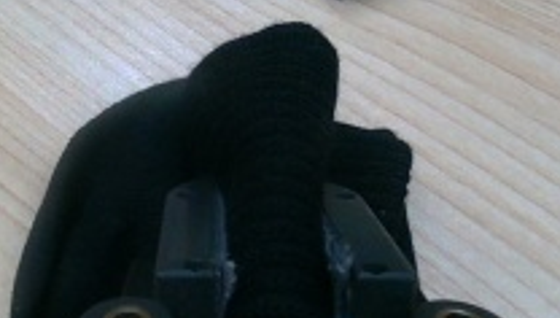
Out of the spot at pixel (x=448, y=230) and the small black sock near (x=265, y=84), which one is the farther away? the spot at pixel (x=448, y=230)
Which one is less deep in the scene, the spot at pixel (x=354, y=308) or the spot at pixel (x=60, y=214)? the spot at pixel (x=354, y=308)
Determine whether the spot at pixel (x=133, y=198) is located at a distance greater than 0.2 m from the camera. Answer yes or no. no
Range to the spot at pixel (x=305, y=84) (m)? 0.093 m
